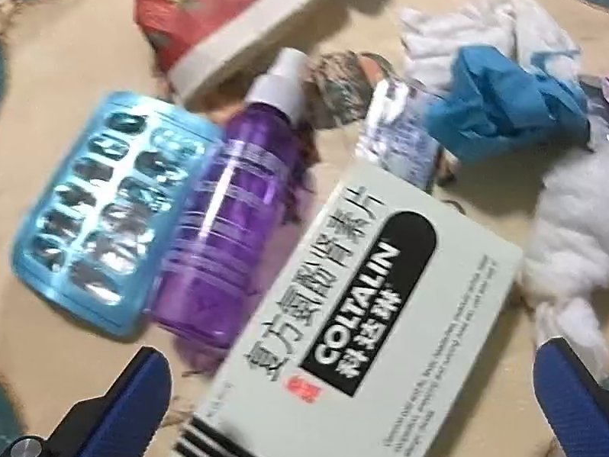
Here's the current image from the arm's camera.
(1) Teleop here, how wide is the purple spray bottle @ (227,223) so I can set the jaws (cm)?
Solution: 3.1cm
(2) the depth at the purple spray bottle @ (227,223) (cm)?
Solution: About 15.5cm from the camera.
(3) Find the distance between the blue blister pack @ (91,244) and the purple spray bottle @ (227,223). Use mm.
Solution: 61mm or so.
